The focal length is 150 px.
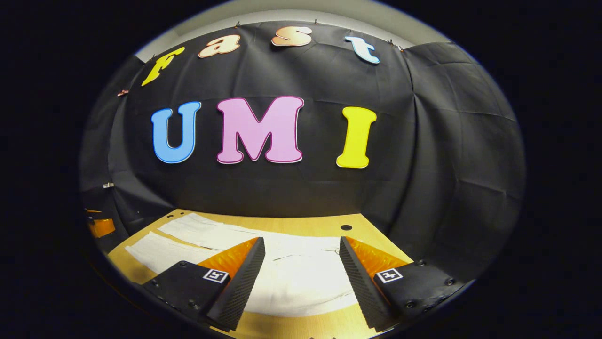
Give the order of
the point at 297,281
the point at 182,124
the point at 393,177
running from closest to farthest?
the point at 297,281 < the point at 182,124 < the point at 393,177

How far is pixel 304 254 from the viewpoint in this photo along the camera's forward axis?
1.459 feet

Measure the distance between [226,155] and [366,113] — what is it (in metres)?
0.656

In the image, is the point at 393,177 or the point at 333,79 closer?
the point at 333,79

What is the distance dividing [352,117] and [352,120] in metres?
0.015

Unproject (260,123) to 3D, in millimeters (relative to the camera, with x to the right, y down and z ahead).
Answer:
(-166, -225, 557)

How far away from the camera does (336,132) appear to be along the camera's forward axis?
61.8cm

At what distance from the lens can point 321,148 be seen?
0.624m

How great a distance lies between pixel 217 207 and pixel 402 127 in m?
1.100

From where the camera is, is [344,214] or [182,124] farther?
[344,214]

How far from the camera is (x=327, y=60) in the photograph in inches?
19.81

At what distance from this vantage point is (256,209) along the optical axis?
68.2 centimetres

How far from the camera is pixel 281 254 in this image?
0.435 meters

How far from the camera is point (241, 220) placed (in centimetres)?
65.9

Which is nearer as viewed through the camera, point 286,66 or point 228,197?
point 286,66

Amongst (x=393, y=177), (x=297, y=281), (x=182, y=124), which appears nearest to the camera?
(x=297, y=281)

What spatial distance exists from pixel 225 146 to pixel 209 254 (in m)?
0.484

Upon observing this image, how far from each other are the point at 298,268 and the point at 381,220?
2.147 feet

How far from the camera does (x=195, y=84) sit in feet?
1.444

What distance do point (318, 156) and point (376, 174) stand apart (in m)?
0.340

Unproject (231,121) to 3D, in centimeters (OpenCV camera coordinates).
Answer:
(-28.8, -24.1, 53.6)

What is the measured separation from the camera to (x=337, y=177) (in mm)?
678

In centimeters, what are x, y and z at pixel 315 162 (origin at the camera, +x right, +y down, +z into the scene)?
(5.9, -5.1, 63.9)
